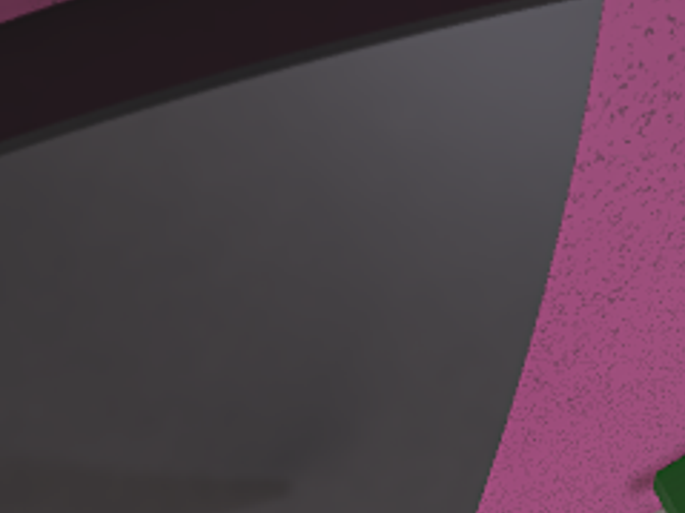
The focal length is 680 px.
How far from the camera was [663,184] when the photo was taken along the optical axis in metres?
0.13

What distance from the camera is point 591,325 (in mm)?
169

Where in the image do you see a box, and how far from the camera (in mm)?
(159, 262), 65 mm

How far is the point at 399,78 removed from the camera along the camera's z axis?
5.8 centimetres

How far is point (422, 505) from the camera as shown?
15.5 cm
